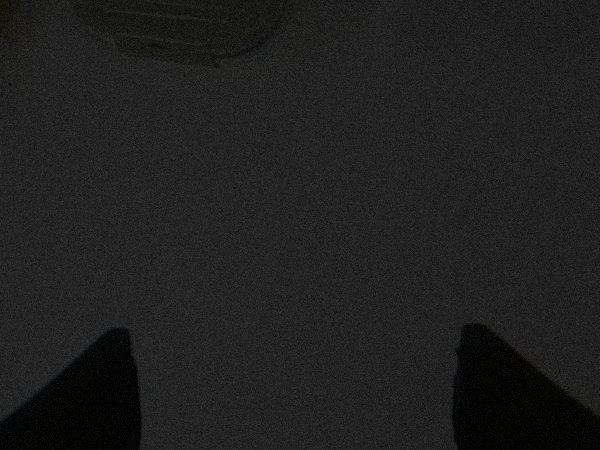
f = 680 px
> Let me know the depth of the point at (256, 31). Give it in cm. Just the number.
30
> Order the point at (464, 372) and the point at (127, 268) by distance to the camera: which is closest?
point at (464, 372)
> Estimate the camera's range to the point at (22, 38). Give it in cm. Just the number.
37
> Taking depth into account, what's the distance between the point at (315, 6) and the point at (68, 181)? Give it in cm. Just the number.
16
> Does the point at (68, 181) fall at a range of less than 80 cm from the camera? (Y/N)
Y
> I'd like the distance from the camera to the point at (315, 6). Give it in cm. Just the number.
35
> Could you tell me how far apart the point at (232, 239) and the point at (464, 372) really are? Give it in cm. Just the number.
24
